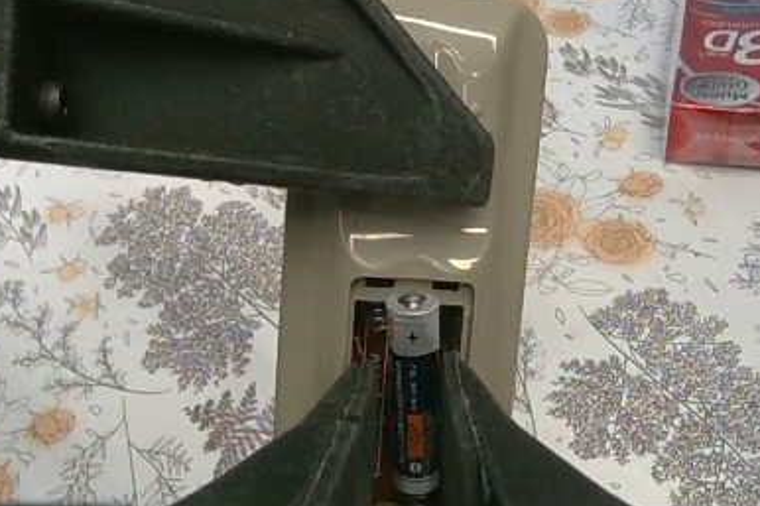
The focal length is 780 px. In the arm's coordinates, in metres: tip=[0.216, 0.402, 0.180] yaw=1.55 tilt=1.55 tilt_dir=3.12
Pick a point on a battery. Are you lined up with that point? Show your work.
Battery: at (410, 312)
Spot straight below the gripper: (407, 381)
Error right in the picture ~ 0.003 m
Error up in the picture ~ 0.003 m
Picture right, in the arm's axes = (cos(yaw), sin(yaw)) = (cos(1.55), sin(1.55)) = (0.021, 1.000)
Picture up, in the arm's axes = (-sin(yaw), cos(yaw)) = (-1.000, 0.021)
Move = error right * picture right + error up * picture up = 0.003 * (0.021, 1.000) + 0.003 * (-1.000, 0.021) = (-0.003, 0.003) m
Goal = tip + move = (0.216, 0.402) + (-0.003, 0.003) = (0.213, 0.405) m
Distance to move = sqrt((-0.003)**2 + 0.003**2) = 0.004 m
Lined up (within 0.02 m)? 0.004 < 0.02, so yes
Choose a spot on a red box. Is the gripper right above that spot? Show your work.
Red box: at (735, 67)
Spot straight below the gripper: (407, 381)
Error right in the picture ~ 0.141 m
Error up in the picture ~ 0.240 m
Picture right, in the arm's axes = (cos(yaw), sin(yaw)) = (cos(1.55), sin(1.55)) = (0.021, 1.000)
Picture up, in the arm's axes = (-sin(yaw), cos(yaw)) = (-1.000, 0.021)
Move = error right * picture right + error up * picture up = 0.141 * (0.021, 1.000) + 0.240 * (-1.000, 0.021) = (-0.237, 0.146) m
Goal = tip + move = (0.216, 0.402) + (-0.237, 0.146) = (-0.021, 0.548) m
Distance to move = sqrt((-0.237)**2 + 0.146**2) = 0.278 m
Lined up (within 0.02 m)? 0.278 >= 0.02, so no
